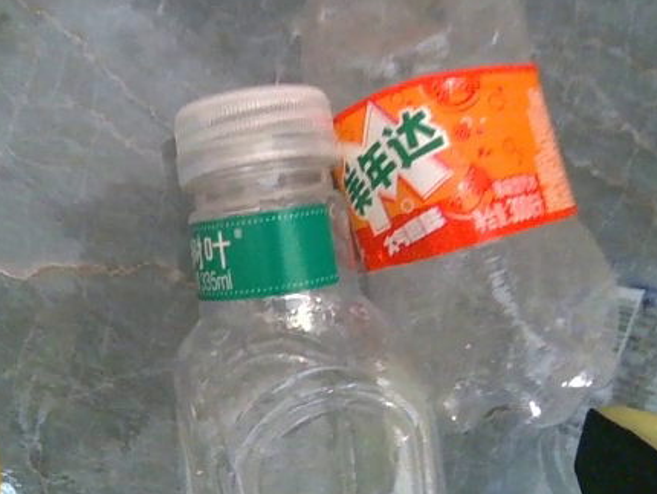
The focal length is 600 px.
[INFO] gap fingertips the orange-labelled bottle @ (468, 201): 0.07 m
